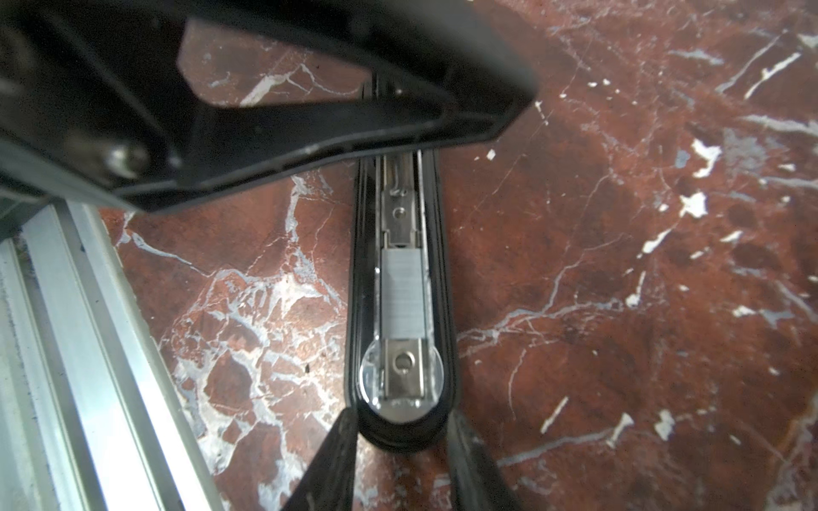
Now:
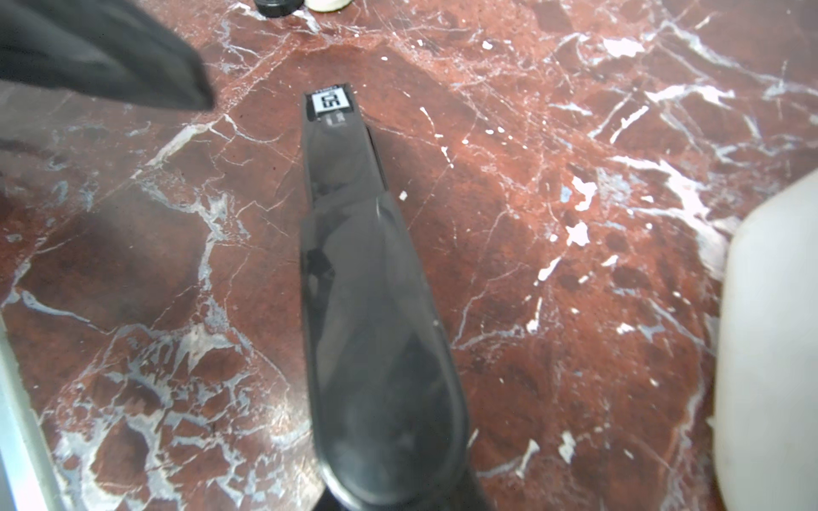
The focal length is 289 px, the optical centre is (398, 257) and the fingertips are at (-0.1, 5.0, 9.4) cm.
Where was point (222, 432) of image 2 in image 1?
[315, 373]
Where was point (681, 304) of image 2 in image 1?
[815, 290]
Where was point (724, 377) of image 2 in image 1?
out of view
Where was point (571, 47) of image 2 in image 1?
out of view
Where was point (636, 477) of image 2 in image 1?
[742, 463]
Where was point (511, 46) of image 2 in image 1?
out of view
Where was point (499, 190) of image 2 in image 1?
[601, 152]
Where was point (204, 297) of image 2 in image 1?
[292, 248]
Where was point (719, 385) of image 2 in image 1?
out of view
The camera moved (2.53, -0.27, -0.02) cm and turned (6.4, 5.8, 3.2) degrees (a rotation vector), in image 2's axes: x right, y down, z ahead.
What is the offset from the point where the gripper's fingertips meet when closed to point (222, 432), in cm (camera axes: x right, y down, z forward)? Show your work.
Same point in image 1: (315, 373)
Lens distortion: small
Without the rotation = (315, 373) rotated by (-6.4, -5.8, -3.2) degrees = (285, 423)
Disparity in x = 285 - 222 = 63 px
Pixels from centre = 285 - 398 = -113 px
Depth = (focal length * move right - pixels from centre * move ahead) / disparity = (289 * 2.53 - (-113) * (-0.02)) / 63 = (731.17 - 2.26) / 63 = 728.91 / 63 = 11.6 cm
Right of the camera: about -7.1 cm
Down from the camera: about 6.6 cm
From the fingertips = (right, down, depth) - fingertips = (-7.1, 6.6, 11.6) - (-0.1, 5.0, 9.4) = (-7.0, 1.6, 2.2) cm
Would closing now pinch that exact spot? no
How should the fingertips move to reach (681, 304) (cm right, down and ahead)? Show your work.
Same point in image 1: (815, 290)
Lens distortion: small
Without the rotation = (815, 290) rotated by (-6.4, -5.8, -3.2) degrees = (743, 297)
Disparity in x = 743 - 681 = 62 px
Pixels from centre = 743 - 398 = 345 px
Depth = (focal length * move right - pixels from centre * move ahead) / disparity = (289 * 2.53 - 345 * (-0.02)) / 62 = (731.17 - (-6.9)) / 62 = 738.07 / 62 = 11.9 cm
Right of the camera = (x - centre x) * depth / focal length = (681 - 398) * 11.9 / 289 = 11.7 cm
Down from the camera = (y - centre y) * depth / focal length = (304 - 257) * 11.9 / 289 = 1.9 cm
From the fingertips = (right, down, depth) - fingertips = (11.7, 1.9, 11.9) - (-0.1, 5.0, 9.4) = (11.8, -3.1, 2.5) cm
Would closing now pinch that exact spot? no
